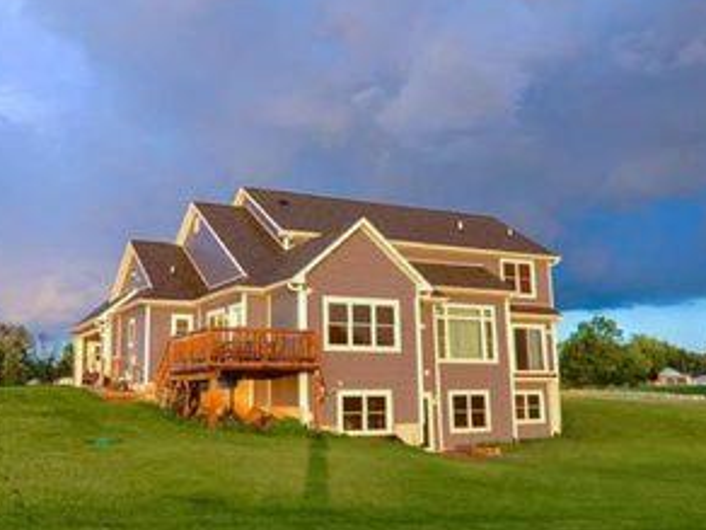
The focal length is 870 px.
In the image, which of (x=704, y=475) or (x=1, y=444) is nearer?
(x=1, y=444)

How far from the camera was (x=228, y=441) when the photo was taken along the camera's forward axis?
21.8 metres

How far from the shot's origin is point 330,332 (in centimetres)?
2799

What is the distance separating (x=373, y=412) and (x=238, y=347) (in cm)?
544

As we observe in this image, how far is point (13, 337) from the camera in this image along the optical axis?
3053 inches

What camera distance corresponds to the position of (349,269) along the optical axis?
28463mm

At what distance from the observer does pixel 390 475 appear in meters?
17.9

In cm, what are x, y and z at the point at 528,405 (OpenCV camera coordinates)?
(716, 575, 3649)

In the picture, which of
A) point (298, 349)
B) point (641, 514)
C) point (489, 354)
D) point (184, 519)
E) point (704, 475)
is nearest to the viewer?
point (184, 519)

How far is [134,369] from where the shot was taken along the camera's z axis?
34.3 m

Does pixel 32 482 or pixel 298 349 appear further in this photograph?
pixel 298 349

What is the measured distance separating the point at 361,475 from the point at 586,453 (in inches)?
520

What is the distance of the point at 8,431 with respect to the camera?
2042cm

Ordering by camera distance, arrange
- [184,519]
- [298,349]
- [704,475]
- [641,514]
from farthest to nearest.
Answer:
[298,349], [704,475], [641,514], [184,519]

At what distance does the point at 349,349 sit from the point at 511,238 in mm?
14151

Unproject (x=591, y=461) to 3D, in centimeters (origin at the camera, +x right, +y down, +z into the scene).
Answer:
(684, 564, 2578)

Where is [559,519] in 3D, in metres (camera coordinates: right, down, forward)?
(3.21, 3.95, 13.96)

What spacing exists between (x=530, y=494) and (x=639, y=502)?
1.91 metres

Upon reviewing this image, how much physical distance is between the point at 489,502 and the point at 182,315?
1997 cm

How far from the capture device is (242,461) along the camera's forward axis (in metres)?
18.2

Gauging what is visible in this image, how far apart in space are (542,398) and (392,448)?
1422 cm

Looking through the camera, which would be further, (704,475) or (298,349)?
(298,349)

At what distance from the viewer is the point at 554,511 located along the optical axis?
577 inches
